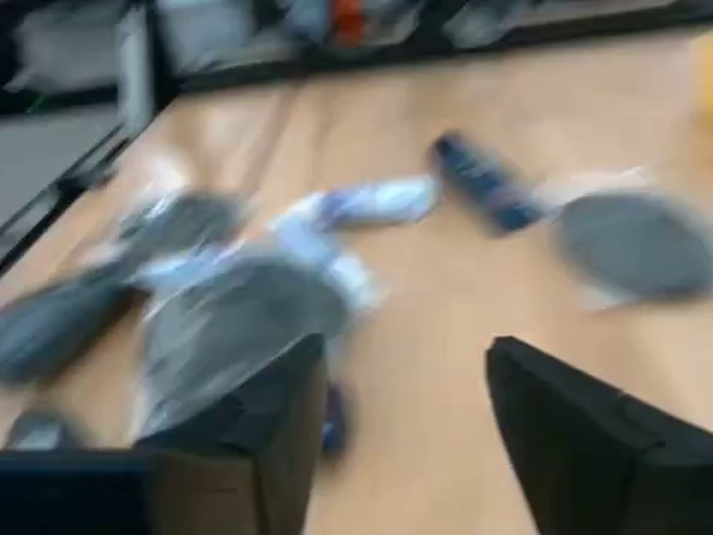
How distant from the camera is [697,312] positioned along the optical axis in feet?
0.777

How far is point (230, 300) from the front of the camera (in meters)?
0.250

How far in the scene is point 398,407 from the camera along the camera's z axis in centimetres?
22.2

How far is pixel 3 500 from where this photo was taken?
0.037 m

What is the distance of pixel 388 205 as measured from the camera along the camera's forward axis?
337mm

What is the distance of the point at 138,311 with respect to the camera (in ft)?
1.000

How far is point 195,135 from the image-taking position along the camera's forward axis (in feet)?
1.712

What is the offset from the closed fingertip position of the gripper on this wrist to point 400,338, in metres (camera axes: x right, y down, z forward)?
(0.012, 0.018, 0.146)

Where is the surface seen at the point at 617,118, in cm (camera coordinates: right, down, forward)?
(22.1, -12.6, 40.9)

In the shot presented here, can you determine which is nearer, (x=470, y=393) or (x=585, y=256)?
(x=470, y=393)

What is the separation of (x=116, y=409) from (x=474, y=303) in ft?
0.642

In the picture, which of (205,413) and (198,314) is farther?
(198,314)

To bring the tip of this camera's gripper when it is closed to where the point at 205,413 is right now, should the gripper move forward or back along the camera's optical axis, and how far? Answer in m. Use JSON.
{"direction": "back", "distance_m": 0.040}

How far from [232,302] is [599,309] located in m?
0.189

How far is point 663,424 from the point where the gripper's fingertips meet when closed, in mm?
54

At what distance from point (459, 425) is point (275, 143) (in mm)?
351

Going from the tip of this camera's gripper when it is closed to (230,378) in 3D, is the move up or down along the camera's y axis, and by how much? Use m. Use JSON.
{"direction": "down", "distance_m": 0.031}

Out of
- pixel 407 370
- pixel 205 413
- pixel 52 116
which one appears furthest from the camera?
pixel 52 116

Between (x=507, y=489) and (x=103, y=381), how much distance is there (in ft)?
0.699

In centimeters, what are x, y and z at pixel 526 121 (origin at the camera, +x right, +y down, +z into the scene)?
(15.1, -13.0, 43.1)

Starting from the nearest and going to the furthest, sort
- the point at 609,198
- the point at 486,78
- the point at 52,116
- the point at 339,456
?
the point at 339,456
the point at 609,198
the point at 486,78
the point at 52,116

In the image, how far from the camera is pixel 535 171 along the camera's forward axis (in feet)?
1.186

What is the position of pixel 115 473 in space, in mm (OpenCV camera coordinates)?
(-18, 15, 36)

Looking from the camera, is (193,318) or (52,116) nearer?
(193,318)

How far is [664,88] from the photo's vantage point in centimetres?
44.0

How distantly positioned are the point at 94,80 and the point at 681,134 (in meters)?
0.699

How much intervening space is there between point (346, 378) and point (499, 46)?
50.0cm
